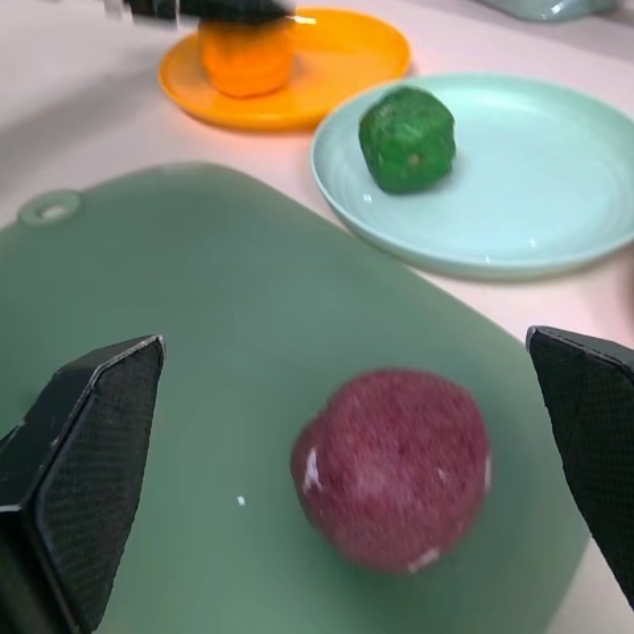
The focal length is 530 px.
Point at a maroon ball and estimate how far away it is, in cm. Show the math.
Position in the image: (394, 465)
Edges: (326, 537), (469, 394)
Size in pixels = √((469 - 326)² + (537 - 394)²) = 202 px
Actual size ≈ 5.9 cm
Distance = focal length × actual size / size in pixels = 530 × 5.9 / 202 = 15.5 cm
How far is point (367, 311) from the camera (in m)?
0.245
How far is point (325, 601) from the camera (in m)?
0.163
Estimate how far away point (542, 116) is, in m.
0.333
